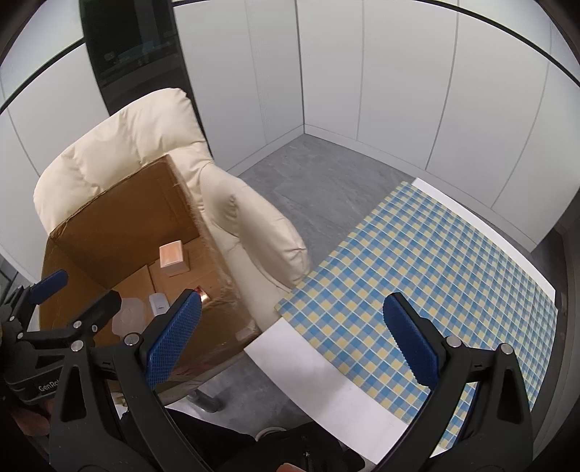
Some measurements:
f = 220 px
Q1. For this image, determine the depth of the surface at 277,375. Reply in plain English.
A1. The distance between the lens and the surface at 277,375 is 26.4cm.

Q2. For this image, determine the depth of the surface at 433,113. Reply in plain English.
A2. The distance between the lens and the surface at 433,113 is 83.5cm.

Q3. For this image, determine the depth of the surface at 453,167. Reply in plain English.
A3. The distance between the lens and the surface at 453,167 is 93.3cm.

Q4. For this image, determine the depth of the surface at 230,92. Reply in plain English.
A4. The distance between the lens and the surface at 230,92 is 93.2cm.

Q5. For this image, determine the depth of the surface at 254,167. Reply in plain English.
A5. The distance between the lens and the surface at 254,167 is 132.5cm.

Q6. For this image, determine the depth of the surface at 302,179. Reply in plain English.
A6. The distance between the lens and the surface at 302,179 is 121.5cm.

